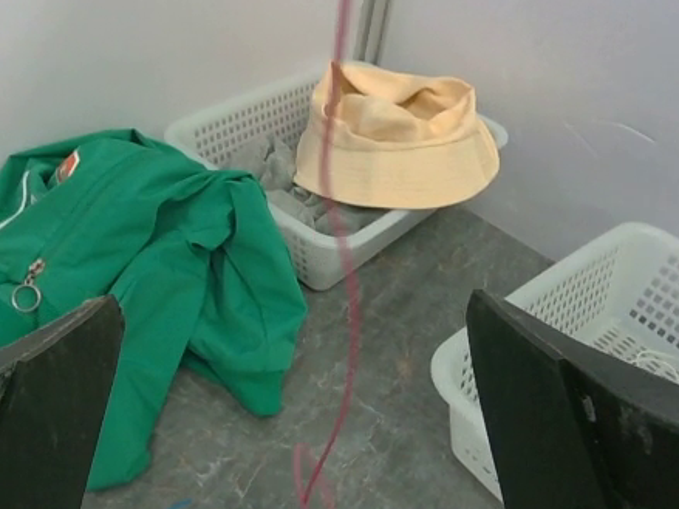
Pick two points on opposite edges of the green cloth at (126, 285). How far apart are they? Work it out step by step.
True span ≈ 28.5 cm
Opposite edges: (8, 159), (215, 379)
Apparent span = sqrt((215 - 8)^2 + (379 - 159)^2) = 302 px
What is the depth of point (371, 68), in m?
0.73
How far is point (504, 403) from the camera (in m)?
0.12
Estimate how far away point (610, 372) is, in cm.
9.2
